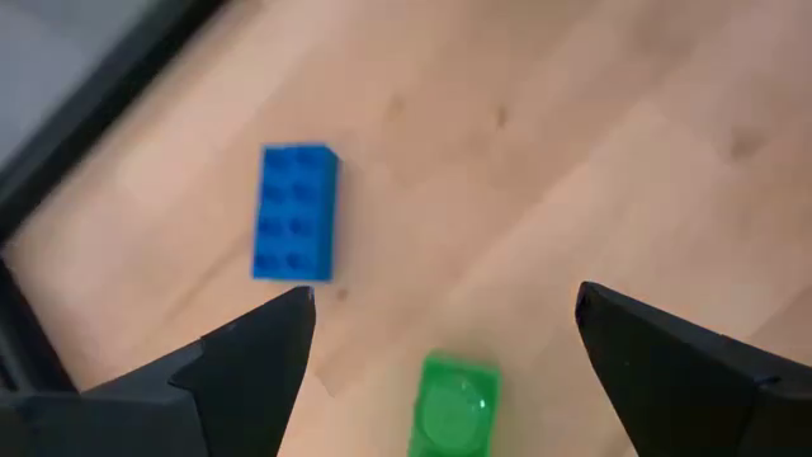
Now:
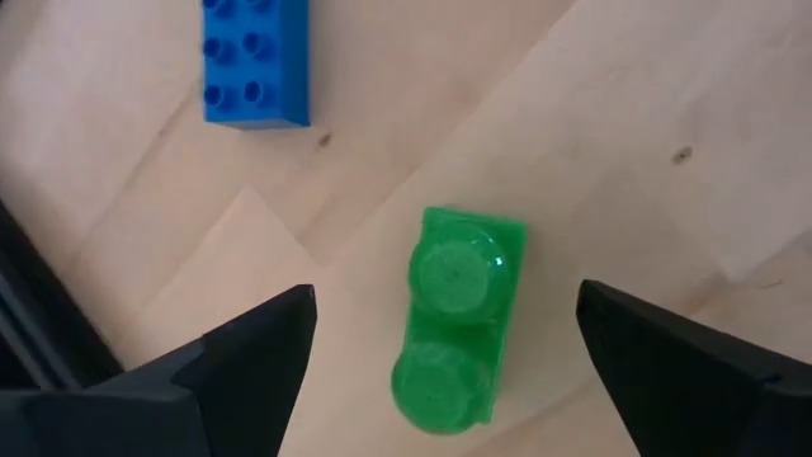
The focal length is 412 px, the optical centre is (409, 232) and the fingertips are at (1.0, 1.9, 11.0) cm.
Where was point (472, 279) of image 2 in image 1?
[463, 424]
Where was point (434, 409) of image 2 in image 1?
out of view
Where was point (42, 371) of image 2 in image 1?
out of view
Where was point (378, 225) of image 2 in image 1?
[384, 366]
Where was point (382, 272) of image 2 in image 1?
[386, 406]
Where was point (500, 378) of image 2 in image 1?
out of view
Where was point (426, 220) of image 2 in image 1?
[426, 368]
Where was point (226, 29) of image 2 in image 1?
[276, 212]
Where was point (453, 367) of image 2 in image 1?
out of view
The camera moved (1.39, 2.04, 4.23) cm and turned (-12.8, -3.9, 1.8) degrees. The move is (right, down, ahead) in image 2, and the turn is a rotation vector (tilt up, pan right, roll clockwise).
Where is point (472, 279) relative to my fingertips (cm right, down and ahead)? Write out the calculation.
In image 1: (463, 424)
Lens distortion: small
Corrected for the turn = (463, 424) rotated by (12.8, 3.9, -1.8) degrees = (491, 320)
Parallax in y = 320 - 279 = 41 px
Pixels from centre = 320 - 232 = 88 px
Depth = (focal length * move down - pixels from centre * move ahead) / parallax = (412 * 2.04 - 88 * 4.23) / 41 = (840.48 - 372.24) / 41 = 468.24 / 41 = 11.4 cm
Right of the camera = (x - centre x) * depth / focal length = (472 - 409) * 11.4 / 412 = 1.7 cm
Down from the camera = (y - centre y) * depth / focal length = (279 - 232) * 11.4 / 412 = 1.3 cm
Offset = (right, down, depth) - fingertips = (1.7, 1.3, 11.4) - (1.0, 1.9, 11.0) = (0.7, -0.6, 0.4) cm
Is that point where the fingertips would close? maybe
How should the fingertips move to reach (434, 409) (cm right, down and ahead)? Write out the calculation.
In image 1: out of view, so can't triangulate
Depth ≈ 11.3 cm
Right of the camera = (x - centre x) * depth / focal length = (434 - 409) * 11.3 / 412 = 0.7 cm
Down from the camera = (y - centre y) * depth / focal length = (409 - 232) * 11.3 / 412 = 4.9 cm
Offset = (right, down, depth) - fingertips = (0.7, 4.9, 11.3) - (1.0, 1.9, 11.0) = (-0.3, 3.0, 0.3) cm
Is that point where the fingertips would close? no
